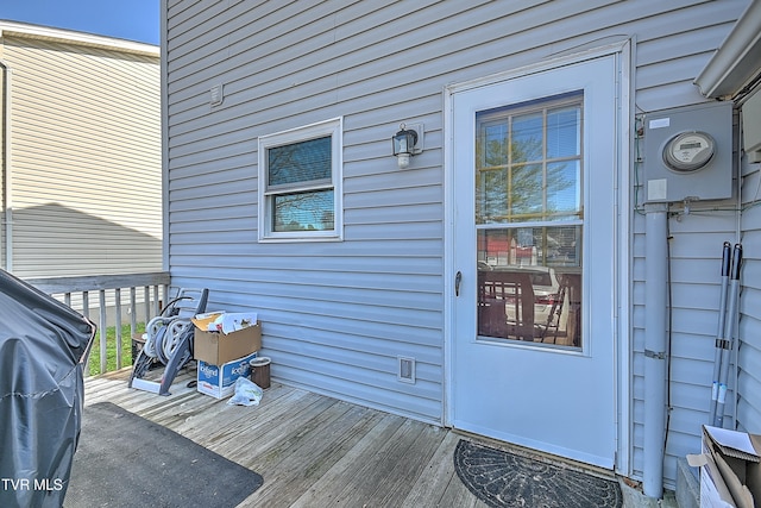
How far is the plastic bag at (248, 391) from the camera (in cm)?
284.0
